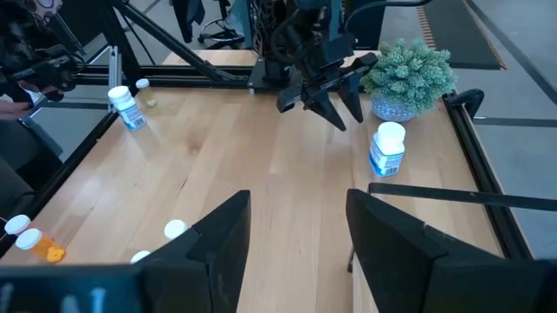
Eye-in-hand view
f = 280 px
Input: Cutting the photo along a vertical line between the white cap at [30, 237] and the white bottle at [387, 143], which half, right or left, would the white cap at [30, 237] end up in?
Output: Left
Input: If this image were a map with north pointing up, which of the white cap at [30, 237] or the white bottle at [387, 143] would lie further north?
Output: The white bottle
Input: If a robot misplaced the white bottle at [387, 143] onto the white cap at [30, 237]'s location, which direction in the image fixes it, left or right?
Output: Right
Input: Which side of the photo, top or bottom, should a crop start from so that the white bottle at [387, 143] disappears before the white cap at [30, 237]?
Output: Top
